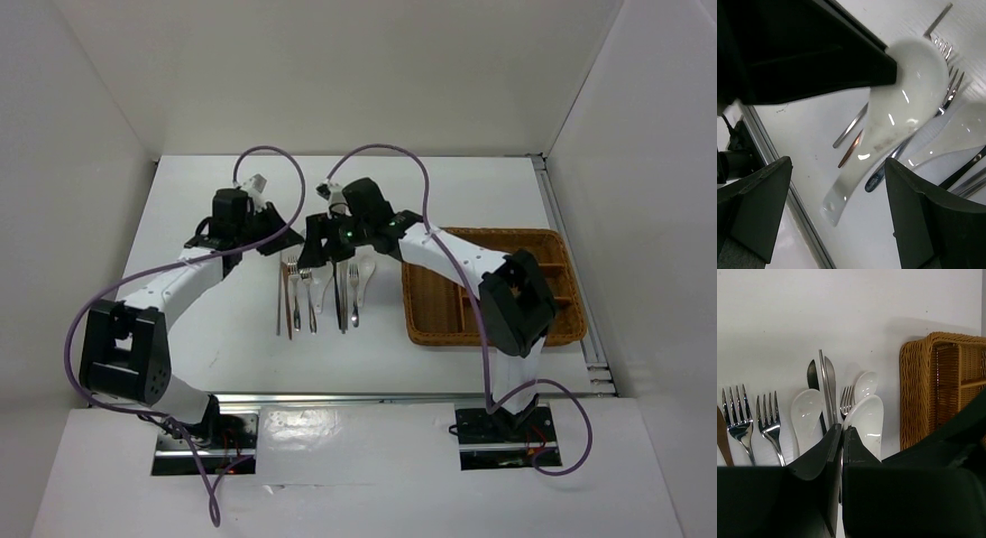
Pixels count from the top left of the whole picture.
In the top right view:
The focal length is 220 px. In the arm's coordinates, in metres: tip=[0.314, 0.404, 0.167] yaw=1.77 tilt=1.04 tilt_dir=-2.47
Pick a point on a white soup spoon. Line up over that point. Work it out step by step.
White soup spoon: at (902, 95)
Where the gripper would land: (916, 148)
Gap right in the picture: about 0.045 m (as if seen from straight overhead; perspective puts the point's pixel left of the landing spot)
Gap up in the picture: about 0.040 m
Picture right, in the arm's axes = (cos(yaw), sin(yaw)) = (cos(1.77), sin(1.77)) = (-0.198, 0.980)
Picture up, in the arm's axes = (-sin(yaw), cos(yaw)) = (-0.980, -0.198)
Move = gap right * picture right + gap up * picture up = 0.045 * (-0.198, 0.980) + 0.040 * (-0.980, -0.198) = (-0.048, 0.036) m
Target = tip + move = (0.314, 0.404) + (-0.048, 0.036) = (0.266, 0.440) m
Length of the move = sqrt((-0.048)^2 + 0.036^2) = 0.060 m
Lined up to begin with (within 0.02 m)? 0.060 >= 0.02, so no
